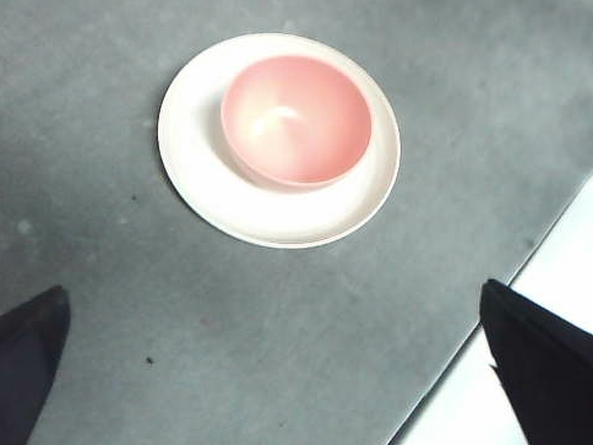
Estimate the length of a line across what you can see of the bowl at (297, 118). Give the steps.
True size ≈ 12.0 cm
Edge pixels: (221, 103), (369, 139)
Apparent size = √((369 - 221)² + (139 - 103)²) = 152 px
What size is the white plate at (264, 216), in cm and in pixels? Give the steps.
True size ≈ 20.3 cm
Edge pixels: (158, 140), (398, 140)
Apparent size = 398 - 158 = 240 px
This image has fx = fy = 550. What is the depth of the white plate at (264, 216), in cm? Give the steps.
Distance = focal length × true size / apparent size = 550 × 20.3 / 240 = 46.5 cm
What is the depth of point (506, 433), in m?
0.399
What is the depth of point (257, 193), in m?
0.452
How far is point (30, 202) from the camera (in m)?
0.423
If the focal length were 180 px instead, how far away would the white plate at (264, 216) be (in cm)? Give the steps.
Distance = focal length × true size / apparent size = 180 × 20.3 / 240 = 15.2 cm
